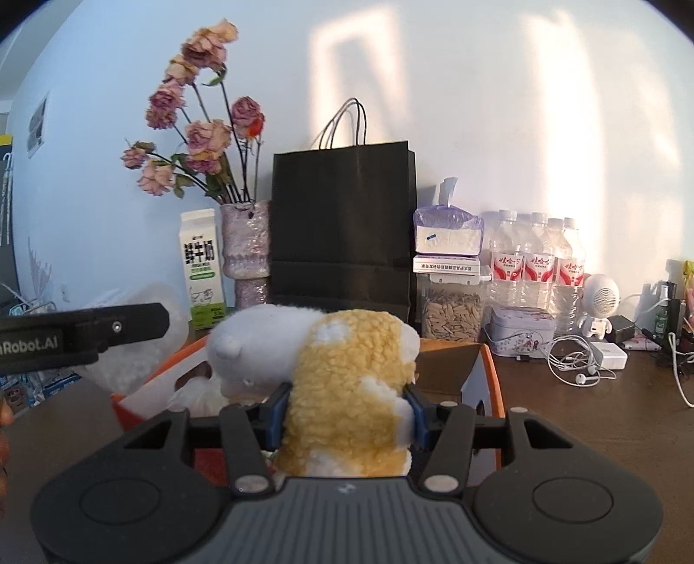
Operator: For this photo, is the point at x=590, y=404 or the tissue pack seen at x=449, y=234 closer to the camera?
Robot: The point at x=590, y=404
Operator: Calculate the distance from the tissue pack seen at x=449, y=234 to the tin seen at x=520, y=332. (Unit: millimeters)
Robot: Approximately 188 mm
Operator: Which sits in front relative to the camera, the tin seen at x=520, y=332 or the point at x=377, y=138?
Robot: The tin seen at x=520, y=332
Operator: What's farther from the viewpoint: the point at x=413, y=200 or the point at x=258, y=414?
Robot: The point at x=413, y=200
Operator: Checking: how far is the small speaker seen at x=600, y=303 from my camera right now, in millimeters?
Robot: Approximately 451 mm
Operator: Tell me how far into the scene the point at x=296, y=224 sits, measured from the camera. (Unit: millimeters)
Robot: Approximately 548 mm
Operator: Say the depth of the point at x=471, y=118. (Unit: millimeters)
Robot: Approximately 490 mm
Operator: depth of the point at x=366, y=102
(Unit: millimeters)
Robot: Approximately 539 mm
